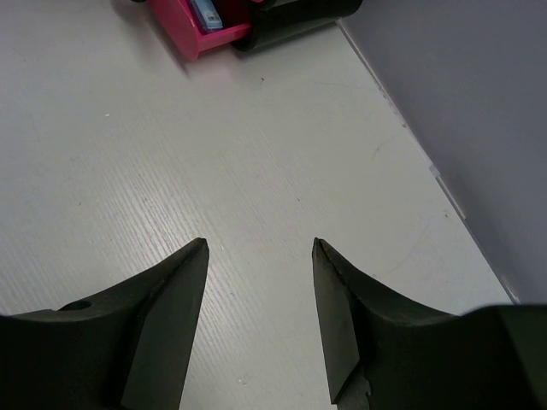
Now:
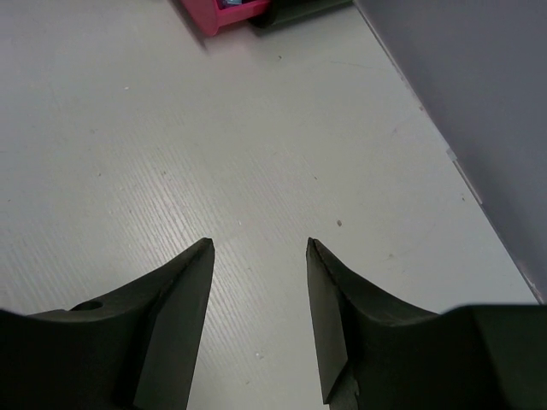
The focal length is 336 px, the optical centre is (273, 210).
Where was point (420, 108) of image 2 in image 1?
[403, 126]
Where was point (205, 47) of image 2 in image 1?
[186, 71]
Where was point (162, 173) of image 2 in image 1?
[144, 200]
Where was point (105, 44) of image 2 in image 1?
[86, 72]
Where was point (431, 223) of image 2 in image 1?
[414, 240]
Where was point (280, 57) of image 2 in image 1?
[263, 79]
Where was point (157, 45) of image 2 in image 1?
[139, 71]
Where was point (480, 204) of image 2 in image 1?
[463, 219]
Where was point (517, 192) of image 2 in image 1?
[498, 208]
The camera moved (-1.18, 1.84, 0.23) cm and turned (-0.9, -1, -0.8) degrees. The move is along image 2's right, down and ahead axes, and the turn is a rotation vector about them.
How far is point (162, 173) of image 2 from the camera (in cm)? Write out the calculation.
Same point in image 1: (144, 200)
Lens distortion: small
Without the rotation = (144, 200) rotated by (0.9, 1, 0.8) degrees = (151, 193)
Shift in y = 193 − 173 = 20 px
Pixels from centre = 193 − 210 = -17 px
Depth = (focal length × move down − pixels from centre × move ahead) ÷ shift = (336 × 1.84 − (-17) × 0.23) ÷ 20 = (618.24 − (-3.91)) ÷ 20 = 622.15 ÷ 20 = 31.1 cm
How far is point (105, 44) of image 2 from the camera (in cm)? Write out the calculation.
Same point in image 1: (86, 72)
Lens distortion: small
Without the rotation = (86, 72) rotated by (0.9, 1, 0.8) degrees = (94, 65)
Shift in y = 65 − 44 = 21 px
Pixels from centre = 65 − 210 = -145 px
Depth = (focal length × move down − pixels from centre × move ahead) ÷ shift = (336 × 1.84 − (-145) × 0.23) ÷ 21 = (618.24 − (-33.35)) ÷ 21 = 651.59 ÷ 21 = 31.0 cm
